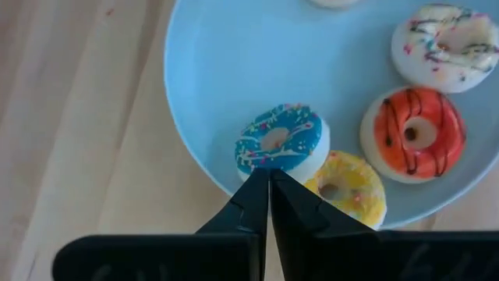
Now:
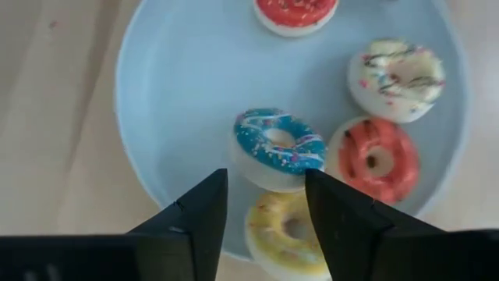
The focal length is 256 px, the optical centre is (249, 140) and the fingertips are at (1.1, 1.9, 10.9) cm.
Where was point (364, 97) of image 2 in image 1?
[407, 64]
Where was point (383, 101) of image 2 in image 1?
[428, 67]
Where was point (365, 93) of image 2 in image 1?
[408, 59]
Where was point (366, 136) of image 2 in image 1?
[407, 105]
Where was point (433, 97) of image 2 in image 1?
[489, 64]
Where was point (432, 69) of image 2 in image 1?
[488, 35]
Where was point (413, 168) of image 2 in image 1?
[458, 141]
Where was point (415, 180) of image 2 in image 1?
[458, 154]
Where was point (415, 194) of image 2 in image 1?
[460, 169]
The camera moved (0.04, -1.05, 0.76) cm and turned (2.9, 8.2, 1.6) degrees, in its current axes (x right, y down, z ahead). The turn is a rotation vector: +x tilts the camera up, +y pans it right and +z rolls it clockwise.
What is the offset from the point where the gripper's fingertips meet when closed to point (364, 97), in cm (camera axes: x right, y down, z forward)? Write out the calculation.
In image 1: (407, 64)
Lens distortion: small
With the camera's turn undone = (407, 64) rotated by (-2.9, -8.2, -1.6) degrees = (357, 79)
Shift in y = 79 - 97 = -18 px
Pixels from centre = 79 - 140 = -61 px
Depth = (focal length * move down - pixels from centre * move ahead) / shift = (256 * (-1.05) - (-61) * 0.76) / (-18) = (-268.8 - (-46.36)) / (-18) = -222.44 / (-18) = 12.4 cm
Right of the camera = (x - centre x) * depth / focal length = (364 - 249) * 12.4 / 256 = 5.6 cm
Down from the camera = (y - centre y) * depth / focal length = (97 - 140) * 12.4 / 256 = -2.1 cm
From the fingertips = (right, down, depth) - fingertips = (5.6, -2.1, 12.4) - (1.1, 1.9, 10.9) = (4.5, -4.0, 1.5) cm
Would closing now pinch that exact spot? no
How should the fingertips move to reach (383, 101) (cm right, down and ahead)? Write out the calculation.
In image 1: (428, 67)
Lens distortion: small
With the camera's turn undone = (428, 67) rotated by (-2.9, -8.2, -1.6) degrees = (375, 82)
Shift in y = 82 - 101 = -19 px
Pixels from centre = 82 - 140 = -58 px
Depth = (focal length * move down - pixels from centre * move ahead) / shift = (256 * (-1.05) - (-58) * 0.76) / (-19) = (-268.8 - (-44.08)) / (-19) = -224.72 / (-19) = 11.8 cm
Right of the camera = (x - centre x) * depth / focal length = (383 - 249) * 11.8 / 256 = 6.2 cm
Down from the camera = (y - centre y) * depth / focal length = (101 - 140) * 11.8 / 256 = -1.8 cm
From the fingertips = (right, down, depth) - fingertips = (6.2, -1.8, 11.8) - (1.1, 1.9, 10.9) = (5.1, -3.7, 0.9) cm
Would closing now pinch that exact spot? no
